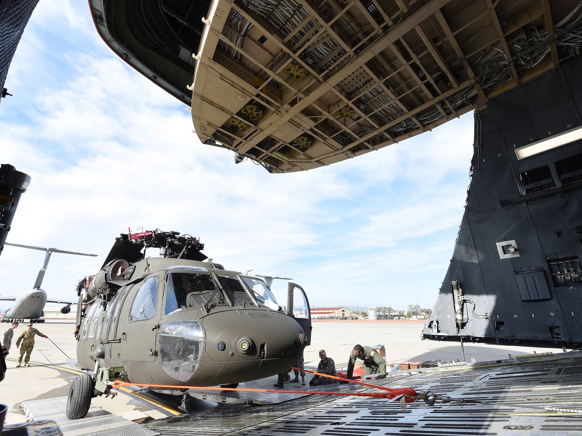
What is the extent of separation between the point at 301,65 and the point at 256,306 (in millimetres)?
4614

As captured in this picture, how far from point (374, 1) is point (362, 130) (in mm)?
3305

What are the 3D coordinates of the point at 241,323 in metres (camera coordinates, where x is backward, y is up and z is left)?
(-4.11, -1.41, 0.66)

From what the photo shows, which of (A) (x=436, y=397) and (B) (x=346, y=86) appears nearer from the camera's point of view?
(A) (x=436, y=397)

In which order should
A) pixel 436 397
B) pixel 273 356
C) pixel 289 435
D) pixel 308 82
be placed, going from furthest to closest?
pixel 308 82
pixel 273 356
pixel 436 397
pixel 289 435

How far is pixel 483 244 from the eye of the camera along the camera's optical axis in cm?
668

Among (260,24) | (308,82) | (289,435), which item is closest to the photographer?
(289,435)

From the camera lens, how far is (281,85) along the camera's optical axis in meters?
6.86

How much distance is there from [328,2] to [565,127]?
4.99 metres

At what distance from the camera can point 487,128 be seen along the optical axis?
22.1ft

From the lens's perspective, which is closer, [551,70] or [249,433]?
[249,433]

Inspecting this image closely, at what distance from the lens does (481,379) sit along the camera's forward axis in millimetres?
4239

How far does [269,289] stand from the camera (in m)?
6.10

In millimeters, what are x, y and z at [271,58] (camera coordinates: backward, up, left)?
(-6174, 3224, 380)

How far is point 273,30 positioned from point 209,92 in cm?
190

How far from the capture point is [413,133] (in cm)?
779

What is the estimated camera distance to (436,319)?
287 inches

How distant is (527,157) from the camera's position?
6093mm

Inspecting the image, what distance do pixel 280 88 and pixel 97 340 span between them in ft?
21.4

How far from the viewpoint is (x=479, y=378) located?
4.42 meters

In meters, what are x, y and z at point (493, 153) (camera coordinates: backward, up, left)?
(-6.62, 1.45, -4.53)

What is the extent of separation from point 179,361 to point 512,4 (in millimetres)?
7787

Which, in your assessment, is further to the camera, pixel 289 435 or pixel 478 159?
pixel 478 159
